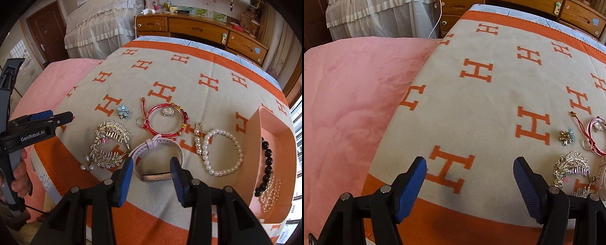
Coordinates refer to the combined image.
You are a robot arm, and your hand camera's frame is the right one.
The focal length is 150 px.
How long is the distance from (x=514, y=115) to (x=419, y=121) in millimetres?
116

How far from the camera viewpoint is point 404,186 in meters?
0.080

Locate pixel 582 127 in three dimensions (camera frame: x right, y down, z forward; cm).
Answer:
(17.9, 0.7, 15.7)

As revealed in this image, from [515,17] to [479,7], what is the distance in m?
0.129

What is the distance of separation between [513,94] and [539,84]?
0.170ft

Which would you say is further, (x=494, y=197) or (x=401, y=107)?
(x=401, y=107)

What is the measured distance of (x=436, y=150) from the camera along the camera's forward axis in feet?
0.533

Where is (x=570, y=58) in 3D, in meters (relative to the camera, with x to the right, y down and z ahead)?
(0.242, -0.136, 0.228)

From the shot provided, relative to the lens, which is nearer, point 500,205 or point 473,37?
point 500,205

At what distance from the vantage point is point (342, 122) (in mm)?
356

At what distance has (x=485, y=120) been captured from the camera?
0.175 m

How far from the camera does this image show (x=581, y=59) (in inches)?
8.96

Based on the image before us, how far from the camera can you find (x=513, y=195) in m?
0.132

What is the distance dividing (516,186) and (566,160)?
66 mm

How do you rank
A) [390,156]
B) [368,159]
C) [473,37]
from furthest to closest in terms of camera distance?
[368,159] > [473,37] > [390,156]

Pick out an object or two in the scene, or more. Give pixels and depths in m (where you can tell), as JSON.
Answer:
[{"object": "pink bedspread", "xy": [333, 113]}, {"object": "jewelry", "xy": [571, 168], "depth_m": 0.127}]

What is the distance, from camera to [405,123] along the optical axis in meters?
0.182

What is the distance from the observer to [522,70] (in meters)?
0.212
